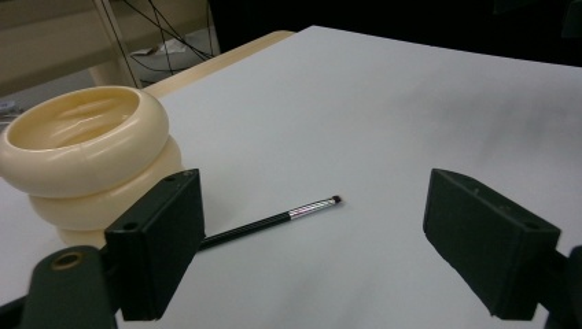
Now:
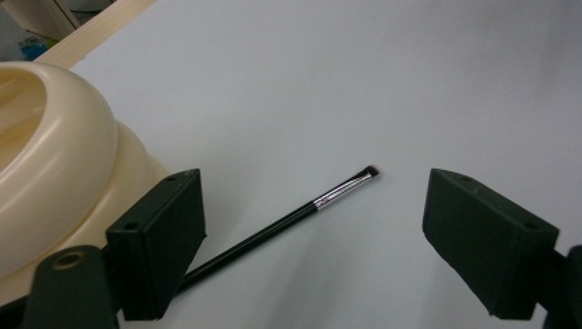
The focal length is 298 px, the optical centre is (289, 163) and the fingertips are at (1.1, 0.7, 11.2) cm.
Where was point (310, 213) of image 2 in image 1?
[285, 220]
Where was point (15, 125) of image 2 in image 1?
[107, 126]
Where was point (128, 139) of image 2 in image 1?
[172, 147]
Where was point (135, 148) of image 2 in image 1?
[174, 154]
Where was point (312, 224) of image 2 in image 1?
[286, 227]
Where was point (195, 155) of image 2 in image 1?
[211, 174]
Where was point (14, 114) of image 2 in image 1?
[108, 117]
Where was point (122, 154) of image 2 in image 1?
[167, 151]
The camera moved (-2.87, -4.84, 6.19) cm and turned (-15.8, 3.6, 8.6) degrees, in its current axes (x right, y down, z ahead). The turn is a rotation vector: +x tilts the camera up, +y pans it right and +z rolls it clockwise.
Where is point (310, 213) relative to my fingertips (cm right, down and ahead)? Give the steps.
Same point in image 1: (285, 220)
Lens distortion: small
Without the rotation = (285, 220) rotated by (15.8, -3.6, -8.6) degrees = (269, 139)
Shift in y = 139 - 213 = -74 px
Pixels from centre = 139 - 163 = -24 px
Depth = (focal length * move down - pixels from centre * move ahead) / shift = (298 * (-4.84) - (-24) * 6.19) / (-74) = (-1442.32 - (-148.56)) / (-74) = -1293.76 / (-74) = 17.5 cm
Right of the camera = (x - centre x) * depth / focal length = (310 - 289) * 17.5 / 298 = 1.2 cm
Down from the camera = (y - centre y) * depth / focal length = (213 - 163) * 17.5 / 298 = 2.9 cm
From the fingertips = (right, down, depth) - fingertips = (1.2, 2.9, 17.5) - (1.1, 0.7, 11.2) = (0.1, 2.2, 6.3) cm
Would the fingertips close on that exact spot? no
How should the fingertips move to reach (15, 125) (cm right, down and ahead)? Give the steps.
Same point in image 1: (107, 126)
Lens distortion: small
Without the rotation = (107, 126) rotated by (15.8, -3.6, -8.6) degrees = (57, 67)
Shift in y = 67 - 125 = -58 px
Pixels from centre = 67 - 163 = -96 px
Depth = (focal length * move down - pixels from centre * move ahead) / shift = (298 * (-4.84) - (-96) * 6.19) / (-58) = (-1442.32 - (-594.24)) / (-58) = -848.08 / (-58) = 14.6 cm
Right of the camera ≈ -13.6 cm
Down from the camera ≈ -1.9 cm
From the fingertips = (right, down, depth) - fingertips = (-13.6, -1.9, 14.6) - (1.1, 0.7, 11.2) = (-14.7, -2.6, 3.4) cm
Would the fingertips close on that exact spot? no
